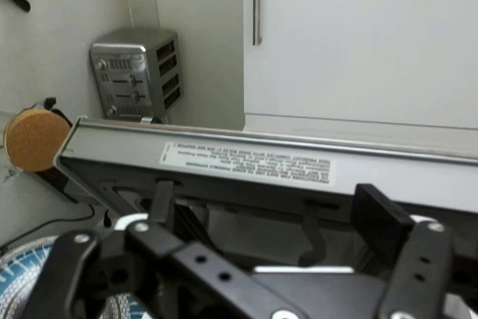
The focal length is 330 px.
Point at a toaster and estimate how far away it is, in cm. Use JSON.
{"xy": [134, 70], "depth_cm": 96.5}
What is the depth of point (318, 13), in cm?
71.0
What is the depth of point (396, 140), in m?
0.804
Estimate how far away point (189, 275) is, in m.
0.086
